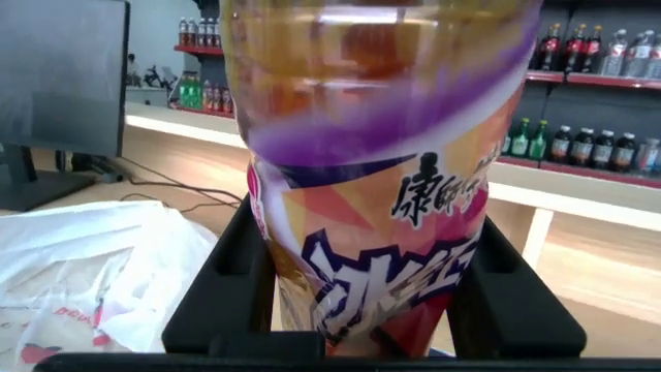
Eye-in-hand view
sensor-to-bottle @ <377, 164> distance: 6 cm
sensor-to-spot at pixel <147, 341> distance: 29 cm
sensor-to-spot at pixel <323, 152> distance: 6 cm
